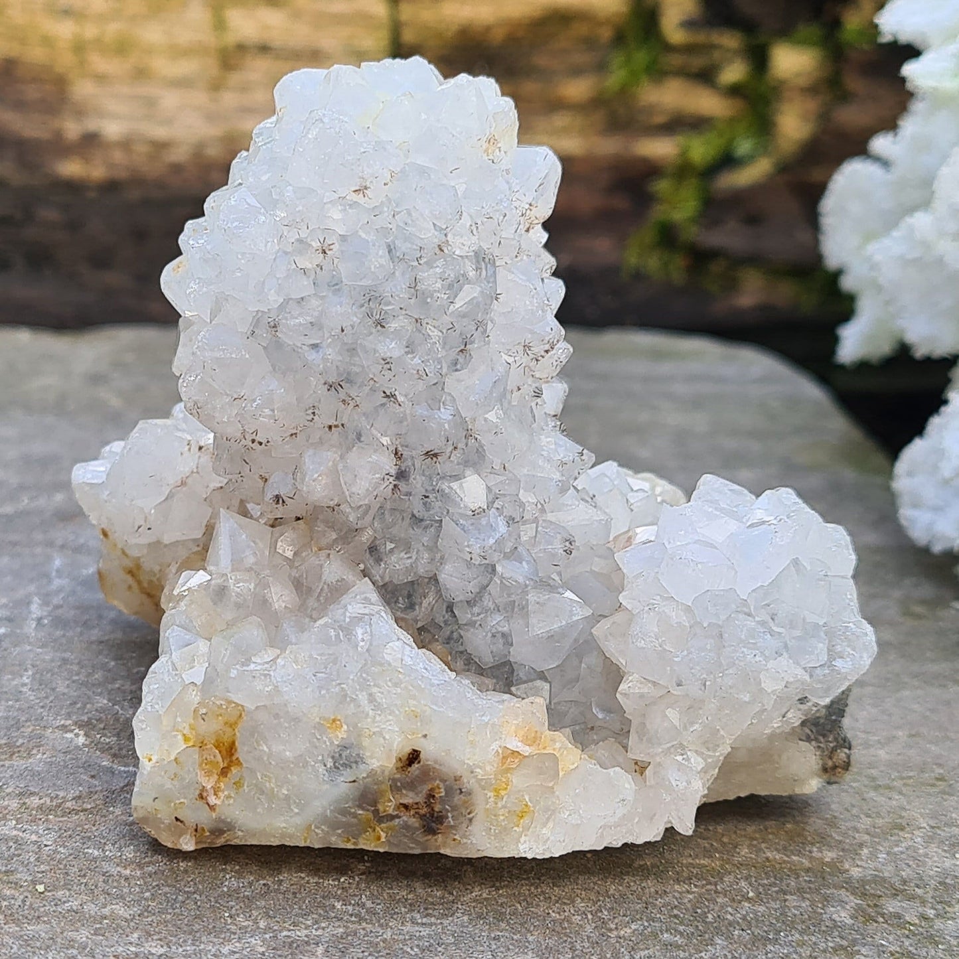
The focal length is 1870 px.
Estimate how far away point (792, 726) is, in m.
0.18
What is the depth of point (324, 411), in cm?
17.4
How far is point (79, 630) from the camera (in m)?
0.20
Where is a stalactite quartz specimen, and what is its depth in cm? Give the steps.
Pixel: (435, 525)
Edges: (234, 162), (625, 841)
Size in pixels = √((625 - 234)² + (841 - 162)²) = 784 px
Real size ≈ 7.3 cm
Depth = focal length · real size / size in pixels = 1870 · 7.3 / 784 = 17.4 cm
